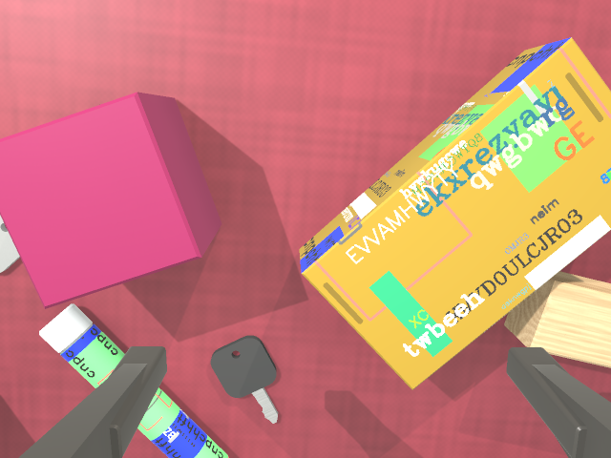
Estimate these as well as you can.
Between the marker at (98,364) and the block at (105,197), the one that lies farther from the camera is the marker.
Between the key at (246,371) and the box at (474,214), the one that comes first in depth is the box.
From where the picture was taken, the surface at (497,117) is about 18.7 cm away.
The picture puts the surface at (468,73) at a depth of 22.0 cm.
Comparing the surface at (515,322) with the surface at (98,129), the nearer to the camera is the surface at (98,129).
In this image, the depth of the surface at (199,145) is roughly 22.3 cm.
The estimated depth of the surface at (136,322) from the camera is 24.0 cm.
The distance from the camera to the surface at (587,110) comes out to 18.7 cm.
